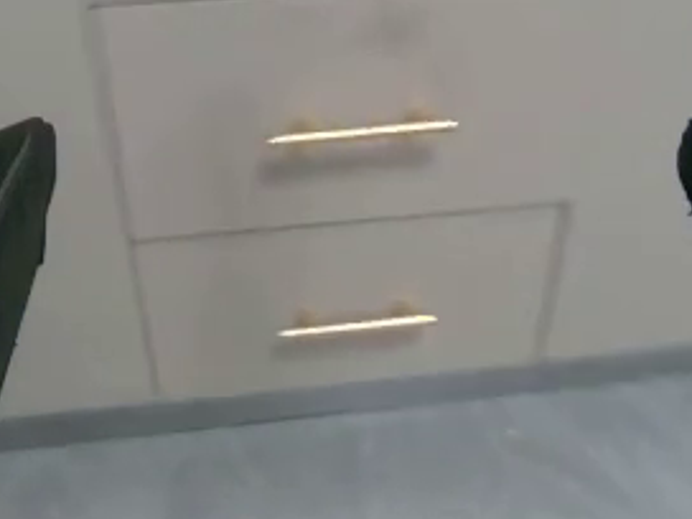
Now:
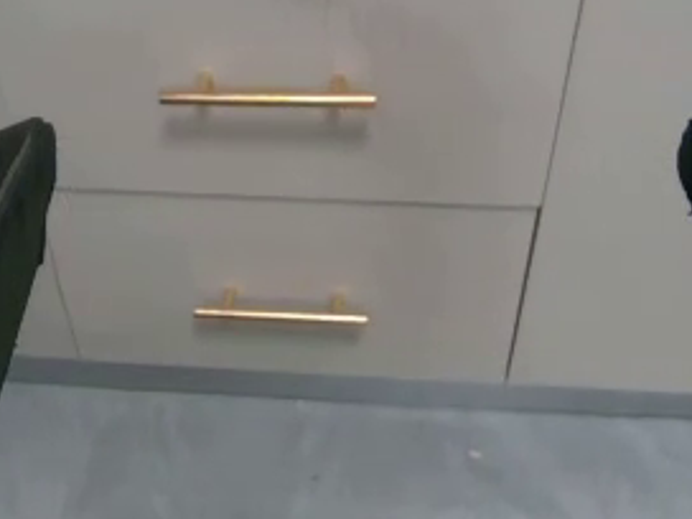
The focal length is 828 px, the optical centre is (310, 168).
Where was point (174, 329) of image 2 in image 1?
[252, 358]
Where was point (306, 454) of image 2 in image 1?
[368, 460]
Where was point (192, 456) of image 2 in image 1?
[266, 480]
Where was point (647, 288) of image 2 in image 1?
[651, 260]
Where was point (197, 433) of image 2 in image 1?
[264, 460]
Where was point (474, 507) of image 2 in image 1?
[525, 477]
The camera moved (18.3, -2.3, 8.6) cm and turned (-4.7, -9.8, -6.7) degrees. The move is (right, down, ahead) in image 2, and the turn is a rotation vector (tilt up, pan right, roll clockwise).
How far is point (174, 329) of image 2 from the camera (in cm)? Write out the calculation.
In image 1: (252, 358)
Lens distortion: small
Without the rotation = (252, 358) rotated by (4.7, 9.8, 6.7) degrees = (376, 288)
Parallax in x = 376 - 174 = 202 px
Pixels from centre = 376 - 310 = 66 px
Depth = (focal length * move right - pixels from centre * move ahead) / parallax = (828 * 18.3 - 66 * 8.6) / 202 = (15152.4 - 567.6) / 202 = 14584.8 / 202 = 72.2 cm
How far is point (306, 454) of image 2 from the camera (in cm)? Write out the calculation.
In image 1: (368, 460)
Lens distortion: small
Without the rotation = (368, 460) rotated by (4.7, 9.8, 6.7) degrees = (479, 404)
Parallax in x = 479 - 306 = 173 px
Pixels from centre = 479 - 310 = 169 px
Depth = (focal length * move right - pixels from centre * move ahead) / parallax = (828 * 18.3 - 169 * 8.6) / 173 = (15152.4 - 1453.4) / 173 = 13699 / 173 = 79.2 cm
